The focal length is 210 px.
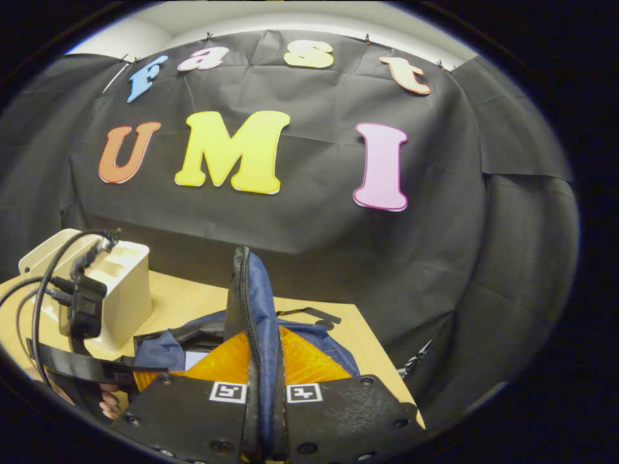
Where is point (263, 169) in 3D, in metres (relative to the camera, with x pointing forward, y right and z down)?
(0.598, -0.128, -0.216)

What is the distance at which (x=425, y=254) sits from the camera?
625 millimetres

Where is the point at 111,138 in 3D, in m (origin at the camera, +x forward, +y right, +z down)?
(0.478, -0.733, -0.466)

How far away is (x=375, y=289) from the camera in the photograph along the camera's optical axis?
659 mm

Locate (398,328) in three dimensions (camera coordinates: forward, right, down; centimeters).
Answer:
(68.1, 36.3, 39.3)

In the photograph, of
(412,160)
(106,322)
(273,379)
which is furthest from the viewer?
(412,160)

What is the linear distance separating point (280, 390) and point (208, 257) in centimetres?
63.5

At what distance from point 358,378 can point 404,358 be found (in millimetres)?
947

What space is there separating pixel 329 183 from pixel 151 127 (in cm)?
66.8

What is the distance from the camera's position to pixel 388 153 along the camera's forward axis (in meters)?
0.566

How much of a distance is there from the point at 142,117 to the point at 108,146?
0.195 meters

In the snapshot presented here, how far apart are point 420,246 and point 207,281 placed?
0.715m

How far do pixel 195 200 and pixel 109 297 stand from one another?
453 mm

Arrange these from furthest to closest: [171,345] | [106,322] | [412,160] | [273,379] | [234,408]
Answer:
1. [412,160]
2. [171,345]
3. [106,322]
4. [273,379]
5. [234,408]

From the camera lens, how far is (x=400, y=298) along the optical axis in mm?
659

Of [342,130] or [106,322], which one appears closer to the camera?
[106,322]

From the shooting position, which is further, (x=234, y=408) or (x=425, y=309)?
(x=425, y=309)

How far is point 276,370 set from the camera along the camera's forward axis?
78 mm

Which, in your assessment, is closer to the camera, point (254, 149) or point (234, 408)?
point (234, 408)

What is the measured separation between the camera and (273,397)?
2.27 inches

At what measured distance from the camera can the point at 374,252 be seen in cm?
63.2

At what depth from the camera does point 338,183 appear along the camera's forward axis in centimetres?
59.8

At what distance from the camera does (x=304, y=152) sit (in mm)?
595
